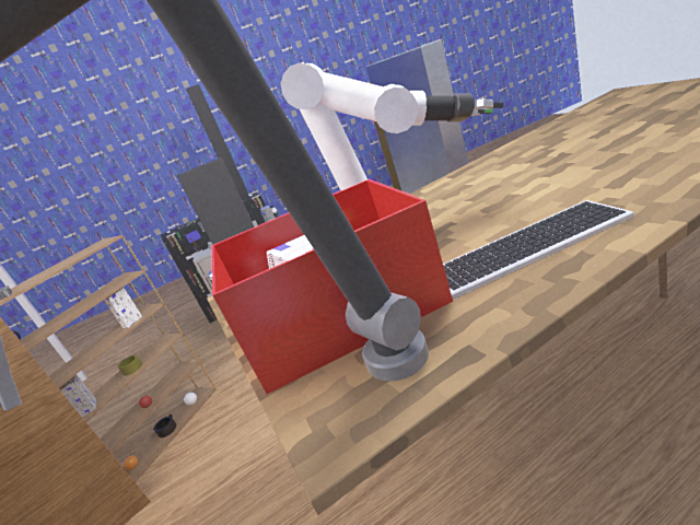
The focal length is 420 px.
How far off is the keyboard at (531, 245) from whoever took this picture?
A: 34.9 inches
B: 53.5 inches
A: 34.9 inches
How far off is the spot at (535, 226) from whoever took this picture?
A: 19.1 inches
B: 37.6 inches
B: 37.6 inches
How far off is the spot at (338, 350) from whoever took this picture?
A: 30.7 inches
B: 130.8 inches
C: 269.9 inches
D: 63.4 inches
A: 30.7 inches
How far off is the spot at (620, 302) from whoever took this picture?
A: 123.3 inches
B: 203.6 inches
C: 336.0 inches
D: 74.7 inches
D: 74.7 inches
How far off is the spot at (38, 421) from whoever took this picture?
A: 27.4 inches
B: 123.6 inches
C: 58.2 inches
C: 58.2 inches
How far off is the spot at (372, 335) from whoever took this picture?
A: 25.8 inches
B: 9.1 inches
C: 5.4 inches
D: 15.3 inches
A: 25.8 inches
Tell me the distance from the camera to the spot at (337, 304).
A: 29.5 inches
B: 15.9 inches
A: 29.5 inches
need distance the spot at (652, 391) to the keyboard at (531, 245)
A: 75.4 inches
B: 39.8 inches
B: 39.8 inches
